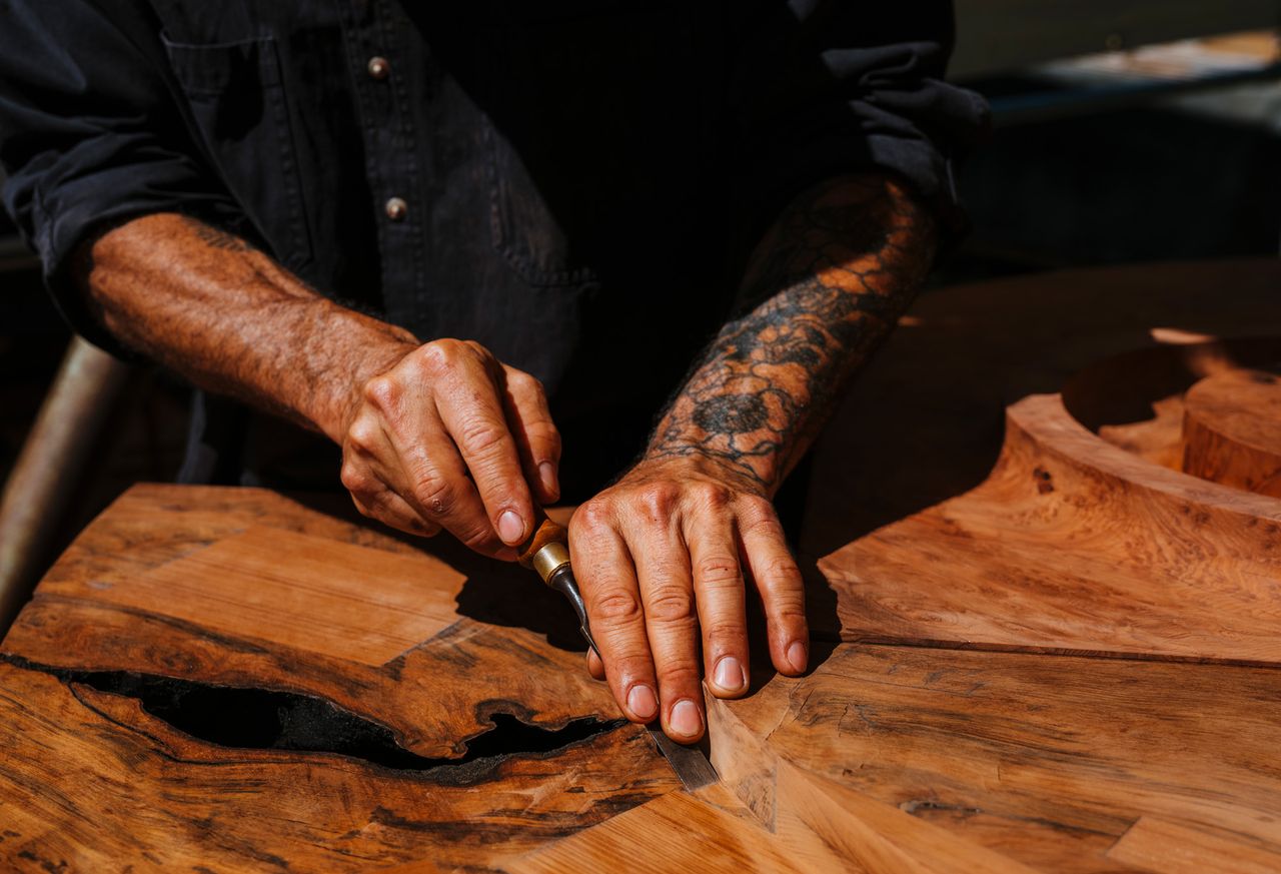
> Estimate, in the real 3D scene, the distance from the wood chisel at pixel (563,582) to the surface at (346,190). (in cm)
46.4
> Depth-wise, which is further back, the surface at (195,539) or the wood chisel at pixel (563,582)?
surface at (195,539)
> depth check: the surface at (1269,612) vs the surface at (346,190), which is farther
surface at (346,190)
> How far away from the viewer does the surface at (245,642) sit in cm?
106.3
